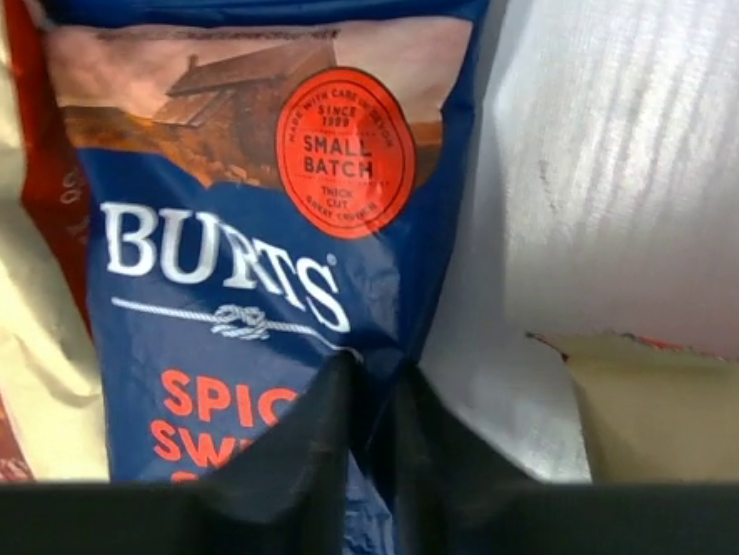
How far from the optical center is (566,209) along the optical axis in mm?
115

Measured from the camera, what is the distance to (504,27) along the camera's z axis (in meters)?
0.112

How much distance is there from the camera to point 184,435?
0.172 metres

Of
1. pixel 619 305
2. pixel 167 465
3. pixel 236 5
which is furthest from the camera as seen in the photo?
pixel 167 465

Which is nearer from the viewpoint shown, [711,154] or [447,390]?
[711,154]

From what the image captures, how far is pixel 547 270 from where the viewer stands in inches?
4.75

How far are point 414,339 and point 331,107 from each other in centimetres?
4.6

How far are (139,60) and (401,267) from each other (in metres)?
0.077

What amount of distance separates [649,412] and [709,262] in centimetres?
2.6

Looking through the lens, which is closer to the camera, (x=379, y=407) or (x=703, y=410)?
(x=703, y=410)

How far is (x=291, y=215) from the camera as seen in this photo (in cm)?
12.8

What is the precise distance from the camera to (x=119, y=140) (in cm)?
15.3

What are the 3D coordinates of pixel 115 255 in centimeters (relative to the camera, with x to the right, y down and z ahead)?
(-6.4, -0.5, 16.4)

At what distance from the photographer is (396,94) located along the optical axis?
11.0cm

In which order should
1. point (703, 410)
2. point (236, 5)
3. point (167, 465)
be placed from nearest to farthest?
point (703, 410) → point (236, 5) → point (167, 465)

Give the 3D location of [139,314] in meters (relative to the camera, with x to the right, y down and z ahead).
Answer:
(-0.058, 0.009, 0.166)

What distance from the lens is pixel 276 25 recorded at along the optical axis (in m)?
0.129

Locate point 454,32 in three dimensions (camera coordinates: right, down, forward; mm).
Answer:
(14, -40, 107)

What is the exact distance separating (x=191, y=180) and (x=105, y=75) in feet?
0.112

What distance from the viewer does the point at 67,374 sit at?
20.6 centimetres

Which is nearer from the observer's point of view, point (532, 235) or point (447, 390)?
point (532, 235)

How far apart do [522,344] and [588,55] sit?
5.5cm

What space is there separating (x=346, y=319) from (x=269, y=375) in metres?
0.030
